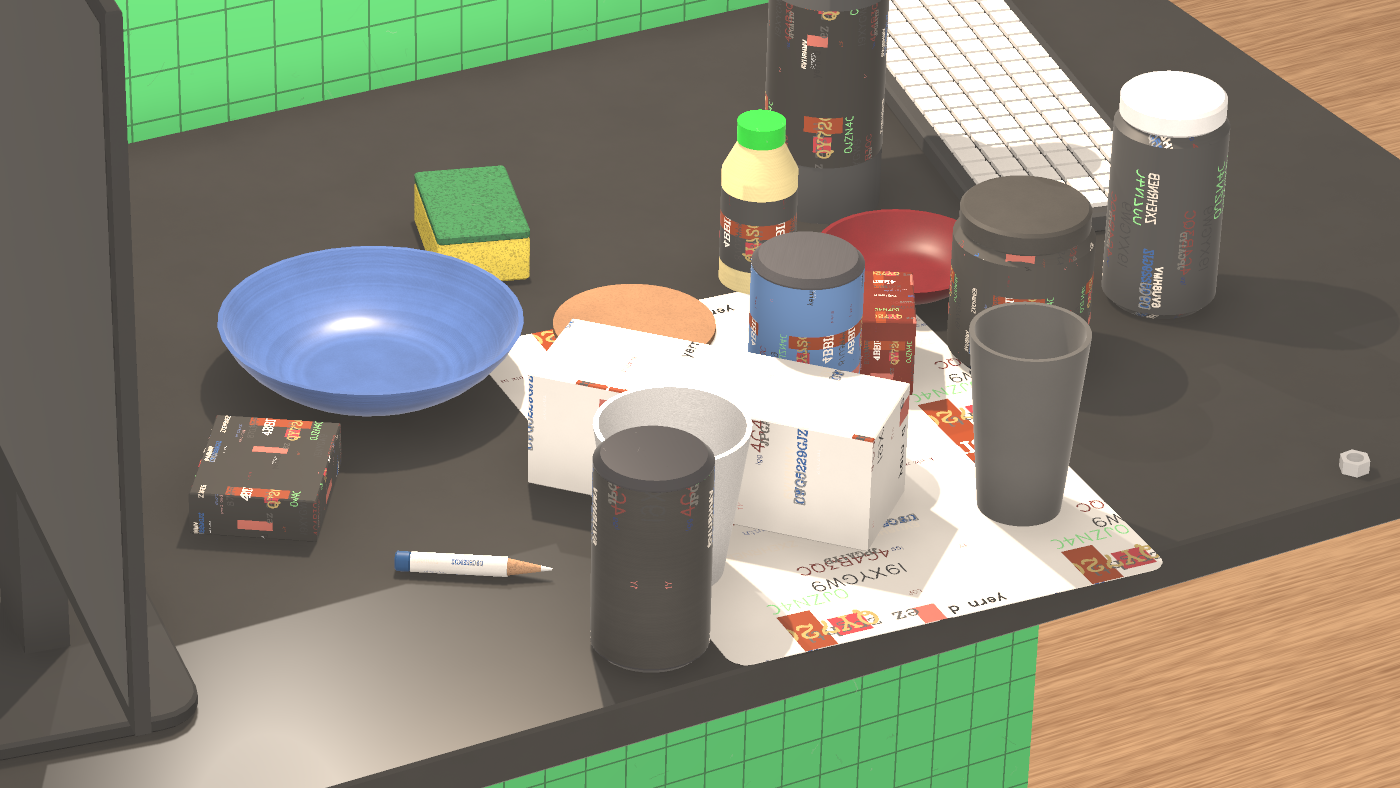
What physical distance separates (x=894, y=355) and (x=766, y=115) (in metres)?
0.189

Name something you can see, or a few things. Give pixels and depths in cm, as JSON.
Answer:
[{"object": "jar", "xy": [1019, 251], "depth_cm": 284.6}, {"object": "bottle", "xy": [755, 194], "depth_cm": 294.5}]

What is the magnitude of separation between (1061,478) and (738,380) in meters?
0.193

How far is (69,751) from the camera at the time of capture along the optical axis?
2531mm

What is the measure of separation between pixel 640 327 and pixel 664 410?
9.51 inches

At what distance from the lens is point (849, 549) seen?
2.723 metres

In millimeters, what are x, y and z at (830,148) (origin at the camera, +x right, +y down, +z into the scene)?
(83, -156, 3037)

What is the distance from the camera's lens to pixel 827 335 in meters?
2.761

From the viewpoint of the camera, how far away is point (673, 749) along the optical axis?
3.627 meters

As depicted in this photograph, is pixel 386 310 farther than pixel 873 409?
Yes

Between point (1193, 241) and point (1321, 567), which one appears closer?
point (1193, 241)

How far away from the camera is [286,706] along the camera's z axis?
8.439 ft

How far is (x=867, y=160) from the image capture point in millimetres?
3055

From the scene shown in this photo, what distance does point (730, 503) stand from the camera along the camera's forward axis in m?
2.658

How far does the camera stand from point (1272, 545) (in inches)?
109.35

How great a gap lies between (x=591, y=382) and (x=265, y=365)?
0.776 feet

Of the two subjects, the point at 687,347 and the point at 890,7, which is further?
the point at 890,7

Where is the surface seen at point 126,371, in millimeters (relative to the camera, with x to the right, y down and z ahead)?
(-263, -10, 2197)
